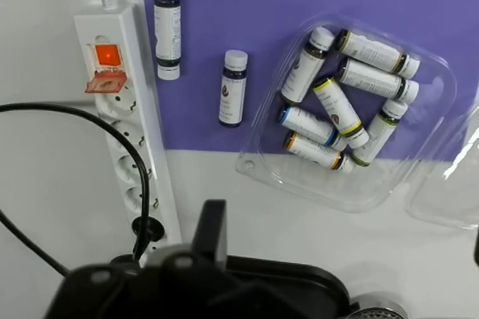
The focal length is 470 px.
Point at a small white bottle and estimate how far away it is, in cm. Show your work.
Location: (235, 73)
Edge pixels: (229, 127), (236, 49)
Apparent size = sqrt((236 - 229)^2 + (127 - 49)^2) = 78 px
Actual size: about 8.0 cm
Depth = focal length * actual size / apparent size = 470 * 8.0 / 78 = 48.2 cm
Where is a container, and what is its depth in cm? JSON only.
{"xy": [470, 159], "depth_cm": 51.2}
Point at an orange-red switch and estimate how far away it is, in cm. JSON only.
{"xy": [107, 50], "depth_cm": 44.3}
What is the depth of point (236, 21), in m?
0.451
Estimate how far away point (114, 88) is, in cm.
44.9
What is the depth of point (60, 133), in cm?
54.4
